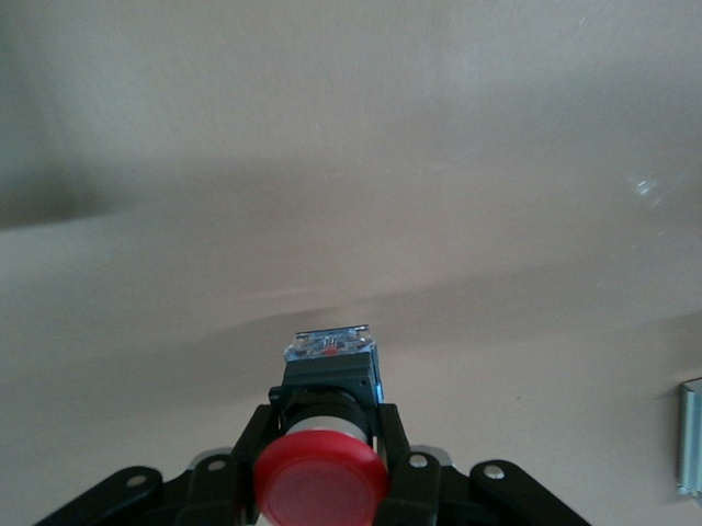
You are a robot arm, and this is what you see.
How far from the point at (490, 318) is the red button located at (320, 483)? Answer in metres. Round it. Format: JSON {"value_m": 0.15}
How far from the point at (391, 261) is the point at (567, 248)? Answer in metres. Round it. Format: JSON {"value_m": 0.10}
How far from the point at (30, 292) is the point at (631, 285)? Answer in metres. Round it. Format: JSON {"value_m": 0.32}
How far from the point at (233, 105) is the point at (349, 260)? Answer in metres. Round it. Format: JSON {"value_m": 0.09}
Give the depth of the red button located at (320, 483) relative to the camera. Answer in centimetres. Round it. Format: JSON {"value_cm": 11}
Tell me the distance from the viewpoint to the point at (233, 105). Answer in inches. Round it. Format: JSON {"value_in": 7}
